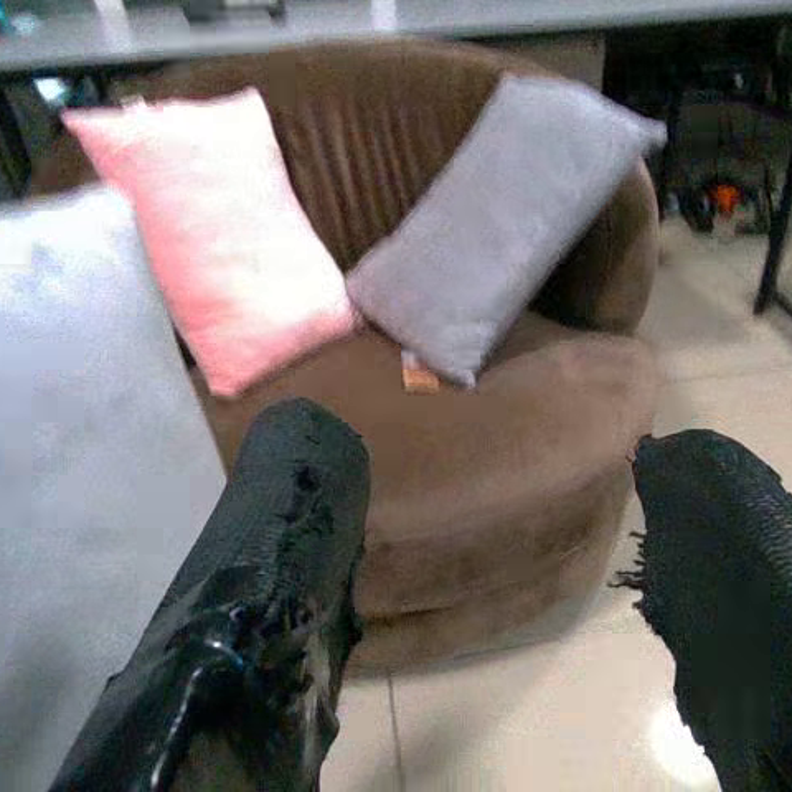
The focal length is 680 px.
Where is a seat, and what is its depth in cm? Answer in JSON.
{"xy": [504, 482], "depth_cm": 74.1}
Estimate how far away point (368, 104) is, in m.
1.039
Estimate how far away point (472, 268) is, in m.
0.827
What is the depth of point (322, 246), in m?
0.985
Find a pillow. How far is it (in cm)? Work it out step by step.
Location: (546, 152)
Opposite edges: (401, 342), (595, 93)
Apparent size = √((595 - 401)² + (342 - 93)²) = 316 px
Actual size ≈ 39.2 cm
Distance = focal length · actual size / apparent size = 680 · 39.2 / 316 = 84.4 cm
